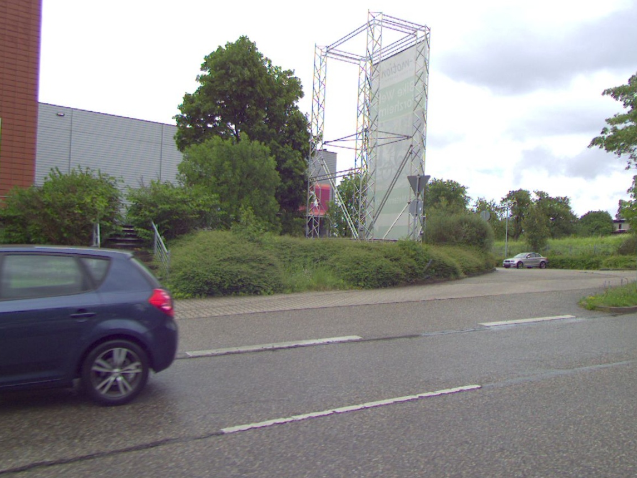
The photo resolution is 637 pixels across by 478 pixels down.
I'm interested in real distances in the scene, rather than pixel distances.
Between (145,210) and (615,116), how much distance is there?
18.3 m

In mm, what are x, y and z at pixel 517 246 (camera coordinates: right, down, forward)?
(20009, 681, 55948)

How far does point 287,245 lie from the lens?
17895mm

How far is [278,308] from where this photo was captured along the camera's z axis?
1144 centimetres

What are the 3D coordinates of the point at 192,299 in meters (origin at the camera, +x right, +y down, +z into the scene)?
(-1.26, 0.58, 5.44)

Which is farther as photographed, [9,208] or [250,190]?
[250,190]

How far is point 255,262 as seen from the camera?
14.4 metres

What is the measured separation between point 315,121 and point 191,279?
19969mm

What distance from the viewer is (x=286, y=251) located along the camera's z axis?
17658 mm

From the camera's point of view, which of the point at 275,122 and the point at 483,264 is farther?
the point at 275,122

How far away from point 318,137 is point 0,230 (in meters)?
13.1

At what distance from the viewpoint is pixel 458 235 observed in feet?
83.4

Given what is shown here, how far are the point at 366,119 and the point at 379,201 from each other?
476 centimetres

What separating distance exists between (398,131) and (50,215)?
13.5m

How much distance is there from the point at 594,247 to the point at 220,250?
141ft

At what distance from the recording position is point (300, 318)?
10.2m

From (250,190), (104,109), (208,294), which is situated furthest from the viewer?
(104,109)

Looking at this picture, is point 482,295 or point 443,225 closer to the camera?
point 482,295

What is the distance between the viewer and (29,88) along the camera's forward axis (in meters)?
20.7

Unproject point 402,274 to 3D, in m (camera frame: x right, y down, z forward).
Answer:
(2.62, 1.05, 17.24)

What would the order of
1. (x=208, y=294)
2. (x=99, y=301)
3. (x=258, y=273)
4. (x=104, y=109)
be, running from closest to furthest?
1. (x=99, y=301)
2. (x=208, y=294)
3. (x=258, y=273)
4. (x=104, y=109)

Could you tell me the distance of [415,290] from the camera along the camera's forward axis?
49.1ft

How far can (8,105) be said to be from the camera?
20.3 m
